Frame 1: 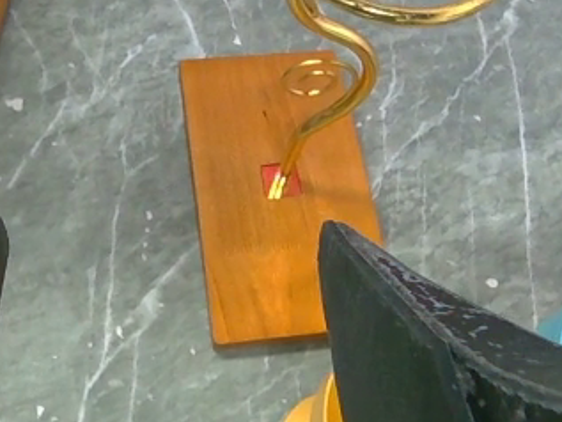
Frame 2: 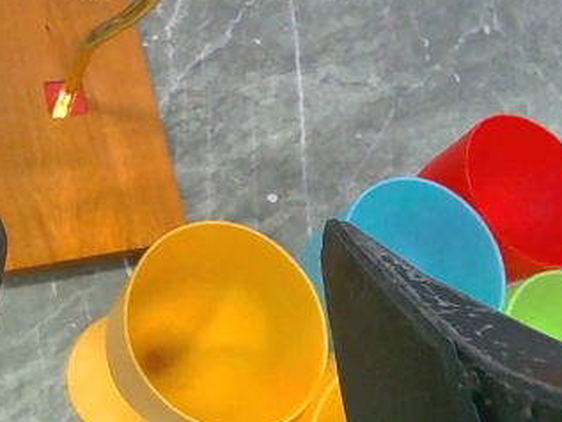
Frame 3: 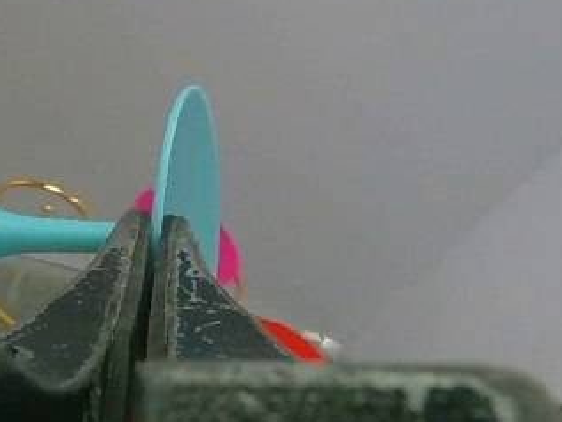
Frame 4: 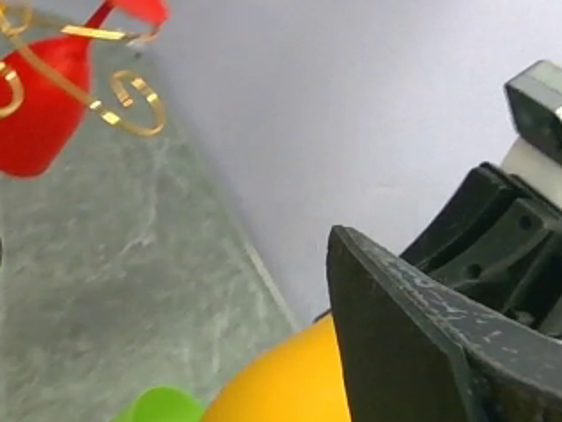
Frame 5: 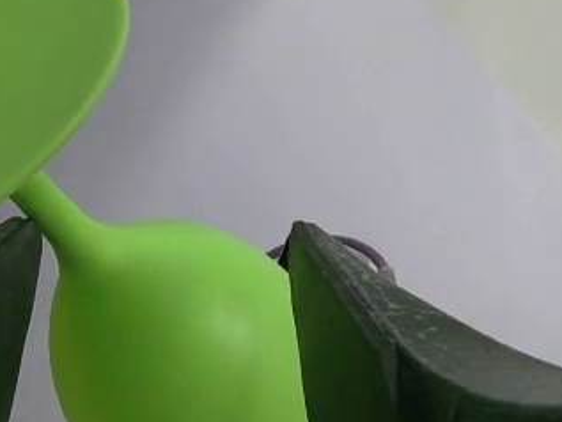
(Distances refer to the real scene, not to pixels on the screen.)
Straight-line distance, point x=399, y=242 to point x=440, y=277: seven centimetres.
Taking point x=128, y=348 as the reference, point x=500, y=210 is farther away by seventy-seven centimetres.
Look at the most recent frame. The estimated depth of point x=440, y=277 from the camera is ninety-two centimetres.
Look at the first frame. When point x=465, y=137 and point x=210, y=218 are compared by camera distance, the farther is point x=465, y=137.
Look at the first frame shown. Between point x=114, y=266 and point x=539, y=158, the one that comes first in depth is point x=114, y=266.
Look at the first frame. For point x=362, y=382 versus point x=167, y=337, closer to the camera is point x=362, y=382.
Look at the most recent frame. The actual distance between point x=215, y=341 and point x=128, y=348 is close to two centimetres.
